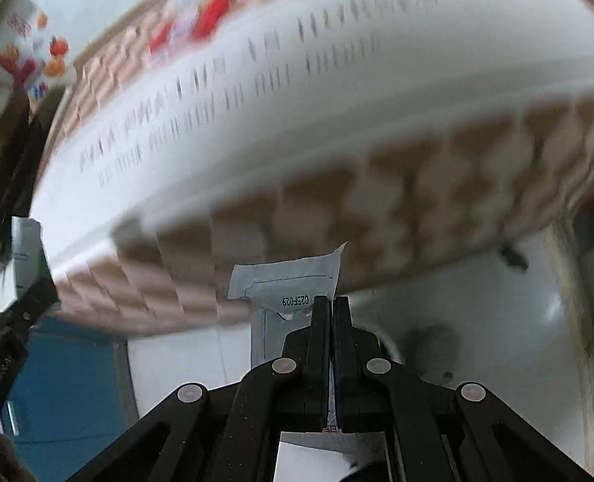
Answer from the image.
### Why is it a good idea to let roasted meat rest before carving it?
Resting lets the meat hold on to more of its juices when it is cut.

### What distance is the spot at (119, 363) from the camera at? [centimetres]
114.1 cm

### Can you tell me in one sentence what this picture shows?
A black gripper holds a small pale packet near the edge of a surface with a brown checked covering, on which lies a large white sheet with rows of lettering.

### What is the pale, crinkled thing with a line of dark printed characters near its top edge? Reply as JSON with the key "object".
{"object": "packet"}

### The spot at (571, 79) and the spot at (312, 236): which of them is farther from the lens?
The spot at (312, 236)

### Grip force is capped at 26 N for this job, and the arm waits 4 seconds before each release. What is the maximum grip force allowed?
The maximum grip force allowed is 26 N.

### How far away from the viewer does the flat white sachet seen at (282, 287) sit? [centimetres]
13.8 cm

